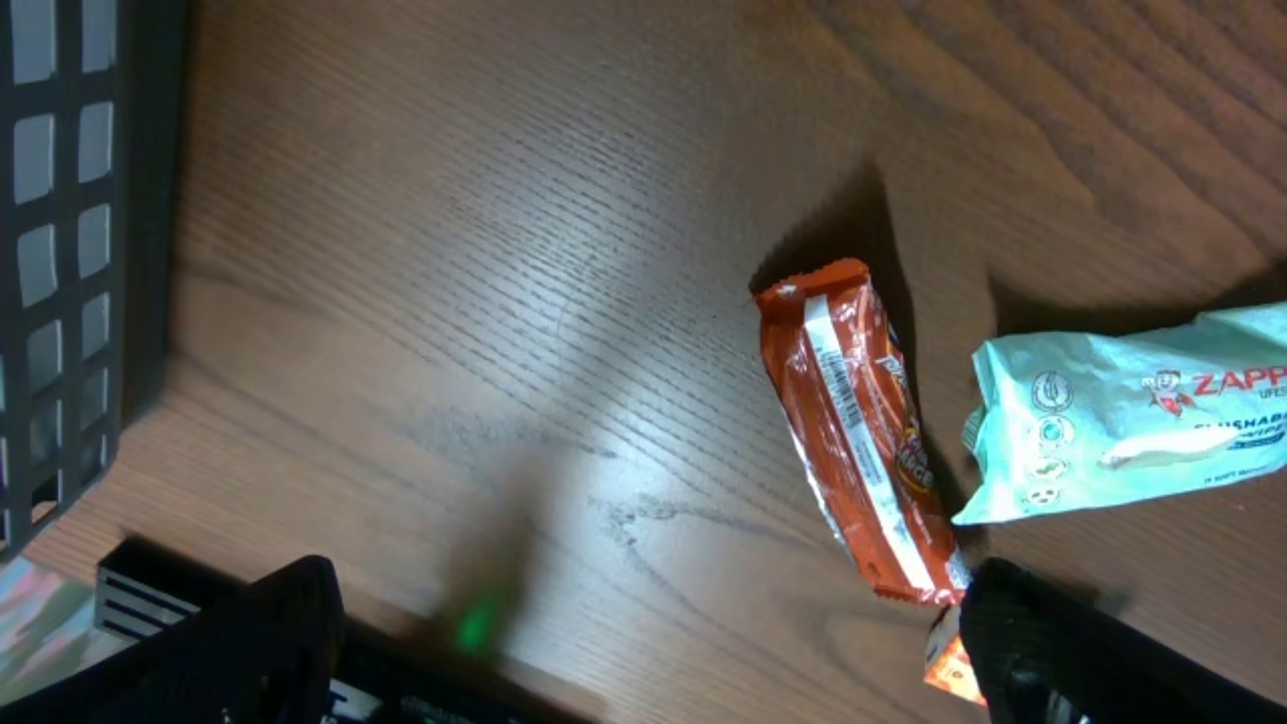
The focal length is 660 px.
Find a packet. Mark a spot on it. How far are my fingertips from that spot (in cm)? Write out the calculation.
Where the fingertips would meet: pixel (641, 594), depth ≈ 9.5 cm
Packet: pixel (829, 344), depth ≈ 23.4 cm
Forward = object depth - fingertip depth = 23.4 - 9.5 = 13.9 cm
Right of the fingertips ≈ 6.6 cm
Down from the fingertips ≈ -4.0 cm
Distance = √(forward² + right² + down²) = √(13.9² + 6.6² + (-4.0)²) = 15.9 cm
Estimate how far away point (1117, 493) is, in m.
0.237
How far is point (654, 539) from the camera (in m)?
0.324
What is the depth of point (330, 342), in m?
0.297
